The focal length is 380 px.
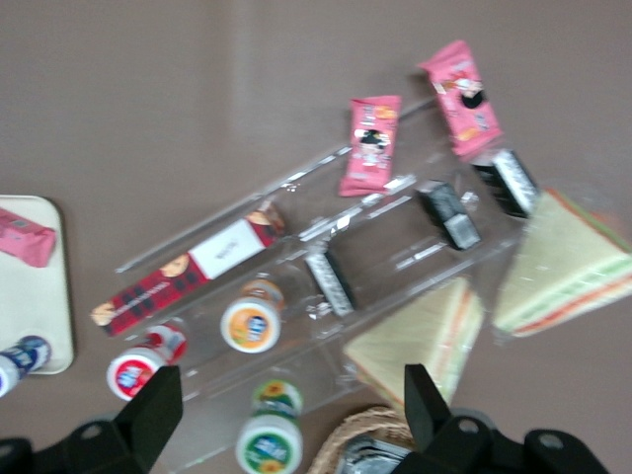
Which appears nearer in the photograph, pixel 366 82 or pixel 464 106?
pixel 464 106

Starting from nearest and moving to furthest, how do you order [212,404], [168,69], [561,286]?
[561,286] → [212,404] → [168,69]

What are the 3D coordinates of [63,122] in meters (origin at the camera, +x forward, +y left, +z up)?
(0.516, 0.352, 0.157)

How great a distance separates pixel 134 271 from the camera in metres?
0.548

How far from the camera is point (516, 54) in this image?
497 millimetres

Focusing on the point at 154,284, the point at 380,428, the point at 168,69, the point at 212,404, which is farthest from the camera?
the point at 380,428

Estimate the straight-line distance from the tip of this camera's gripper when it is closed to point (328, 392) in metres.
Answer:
0.372

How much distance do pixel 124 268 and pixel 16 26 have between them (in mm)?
346

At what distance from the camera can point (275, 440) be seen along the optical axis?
0.334 metres

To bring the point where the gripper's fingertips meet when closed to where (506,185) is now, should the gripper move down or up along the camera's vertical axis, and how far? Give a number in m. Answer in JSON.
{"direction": "up", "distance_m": 0.107}

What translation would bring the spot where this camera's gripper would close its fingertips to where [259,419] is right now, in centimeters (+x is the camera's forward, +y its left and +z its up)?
(19.1, 4.6, -11.3)

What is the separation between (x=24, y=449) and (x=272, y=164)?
0.456m

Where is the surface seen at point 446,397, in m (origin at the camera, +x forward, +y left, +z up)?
(0.330, -0.110, -0.140)

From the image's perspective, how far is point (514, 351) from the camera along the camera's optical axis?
56.6cm

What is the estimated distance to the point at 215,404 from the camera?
18.68 inches

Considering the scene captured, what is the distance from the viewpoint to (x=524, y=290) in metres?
0.353

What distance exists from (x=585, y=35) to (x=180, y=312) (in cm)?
65.7

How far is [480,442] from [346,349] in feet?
1.026

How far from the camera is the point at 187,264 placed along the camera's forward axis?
432 mm

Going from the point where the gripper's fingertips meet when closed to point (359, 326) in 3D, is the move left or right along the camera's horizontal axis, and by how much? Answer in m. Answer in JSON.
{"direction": "right", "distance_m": 0.052}

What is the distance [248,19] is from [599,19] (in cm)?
45.7

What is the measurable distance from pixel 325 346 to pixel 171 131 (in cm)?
35.6

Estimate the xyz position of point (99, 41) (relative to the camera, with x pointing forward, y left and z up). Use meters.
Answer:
(0.499, 0.293, 0.259)

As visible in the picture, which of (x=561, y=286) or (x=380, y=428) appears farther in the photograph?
(x=380, y=428)

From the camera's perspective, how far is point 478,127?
0.450 m

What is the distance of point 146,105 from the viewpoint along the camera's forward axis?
51.2 cm
